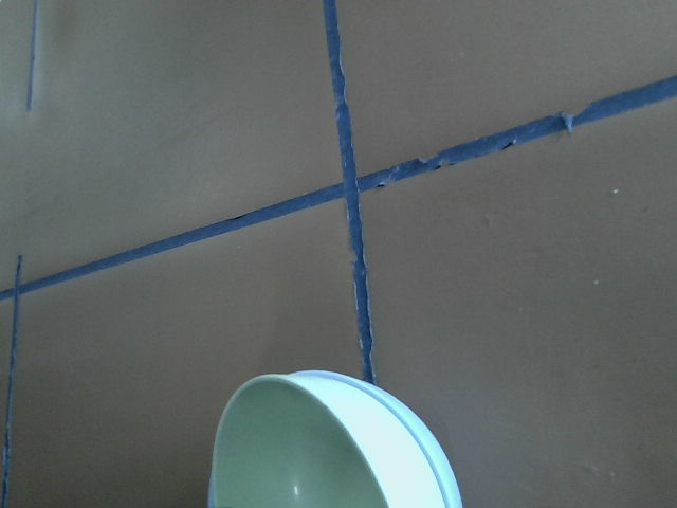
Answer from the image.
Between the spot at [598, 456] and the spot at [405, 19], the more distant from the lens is the spot at [405, 19].
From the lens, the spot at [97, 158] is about 469 mm away.
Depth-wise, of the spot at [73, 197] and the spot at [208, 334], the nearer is the spot at [208, 334].
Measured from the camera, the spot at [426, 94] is 295 mm away.
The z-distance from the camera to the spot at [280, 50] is 363 mm.
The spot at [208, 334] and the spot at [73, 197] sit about 236 mm from each other.
